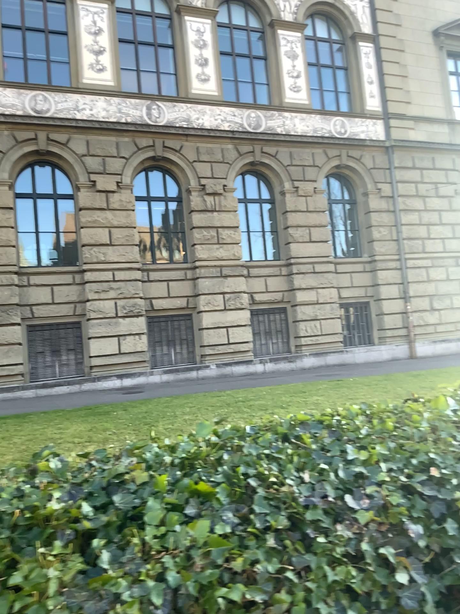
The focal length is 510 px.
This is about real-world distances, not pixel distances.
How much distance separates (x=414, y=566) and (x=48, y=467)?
104 cm

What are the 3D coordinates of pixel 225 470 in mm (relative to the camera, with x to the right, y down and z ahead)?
(-11, 492, 1472)

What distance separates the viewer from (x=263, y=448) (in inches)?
62.6

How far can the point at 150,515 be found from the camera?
128 cm

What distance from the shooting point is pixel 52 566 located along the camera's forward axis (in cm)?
112

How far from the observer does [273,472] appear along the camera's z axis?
1455mm

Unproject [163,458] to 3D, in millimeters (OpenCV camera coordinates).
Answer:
(-208, 496, 1598)

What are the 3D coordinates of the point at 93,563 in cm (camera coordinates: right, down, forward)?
(-31, 60, 115)

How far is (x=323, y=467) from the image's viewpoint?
150cm

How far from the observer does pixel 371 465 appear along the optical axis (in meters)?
1.52

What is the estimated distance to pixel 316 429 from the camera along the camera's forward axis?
1.76 m

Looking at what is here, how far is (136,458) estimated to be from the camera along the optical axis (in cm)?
164

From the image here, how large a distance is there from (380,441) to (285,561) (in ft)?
2.06

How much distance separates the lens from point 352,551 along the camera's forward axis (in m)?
1.25

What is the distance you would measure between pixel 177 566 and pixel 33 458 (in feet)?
2.31
